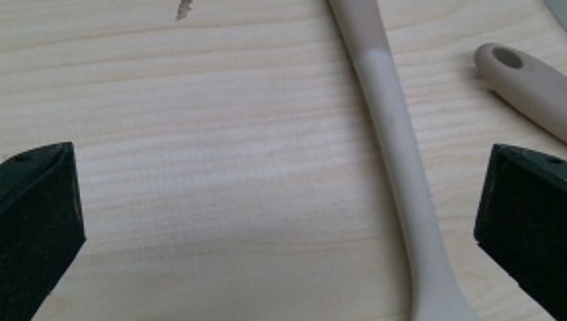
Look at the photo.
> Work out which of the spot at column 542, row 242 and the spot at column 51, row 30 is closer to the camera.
spot at column 542, row 242
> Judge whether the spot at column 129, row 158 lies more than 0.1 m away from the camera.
yep
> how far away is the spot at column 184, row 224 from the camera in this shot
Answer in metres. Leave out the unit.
0.160
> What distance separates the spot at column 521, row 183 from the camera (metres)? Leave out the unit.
0.088
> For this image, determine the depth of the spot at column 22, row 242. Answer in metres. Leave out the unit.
0.069
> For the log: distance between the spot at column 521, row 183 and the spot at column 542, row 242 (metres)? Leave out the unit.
0.012
